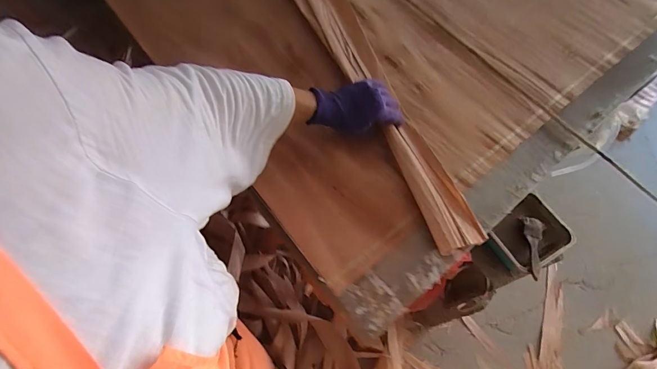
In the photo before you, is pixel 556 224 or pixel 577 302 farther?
pixel 577 302

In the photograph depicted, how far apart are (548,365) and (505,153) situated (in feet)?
3.606

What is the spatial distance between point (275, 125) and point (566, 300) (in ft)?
4.916

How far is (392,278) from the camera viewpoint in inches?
18.48

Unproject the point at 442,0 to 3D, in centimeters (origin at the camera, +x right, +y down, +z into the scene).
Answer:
(28.3, -45.3, 82.9)

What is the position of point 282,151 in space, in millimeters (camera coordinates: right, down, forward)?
(-76, -54, 556)

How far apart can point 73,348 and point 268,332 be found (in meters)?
0.991

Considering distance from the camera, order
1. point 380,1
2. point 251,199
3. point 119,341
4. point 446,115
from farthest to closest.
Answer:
point 251,199, point 380,1, point 446,115, point 119,341

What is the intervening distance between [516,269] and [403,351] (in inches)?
24.23

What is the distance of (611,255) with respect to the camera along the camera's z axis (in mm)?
1513

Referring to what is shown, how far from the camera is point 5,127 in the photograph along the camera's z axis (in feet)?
0.555

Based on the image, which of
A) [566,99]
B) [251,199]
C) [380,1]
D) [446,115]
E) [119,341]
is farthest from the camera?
[251,199]

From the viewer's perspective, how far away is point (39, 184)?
182mm

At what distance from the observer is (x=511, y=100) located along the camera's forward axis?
25.85 inches

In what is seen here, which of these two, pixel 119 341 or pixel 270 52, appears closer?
pixel 119 341

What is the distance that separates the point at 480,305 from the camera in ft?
3.183

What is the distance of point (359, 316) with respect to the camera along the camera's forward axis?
449mm

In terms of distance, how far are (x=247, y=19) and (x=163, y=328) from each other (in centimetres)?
62.6

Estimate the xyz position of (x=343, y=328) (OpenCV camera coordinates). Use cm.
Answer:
(4.9, 46.8, 109.4)

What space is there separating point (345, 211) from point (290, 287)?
816mm

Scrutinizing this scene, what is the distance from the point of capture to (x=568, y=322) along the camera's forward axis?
52.55 inches

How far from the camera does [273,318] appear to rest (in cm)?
109.2

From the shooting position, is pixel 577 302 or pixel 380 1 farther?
pixel 577 302
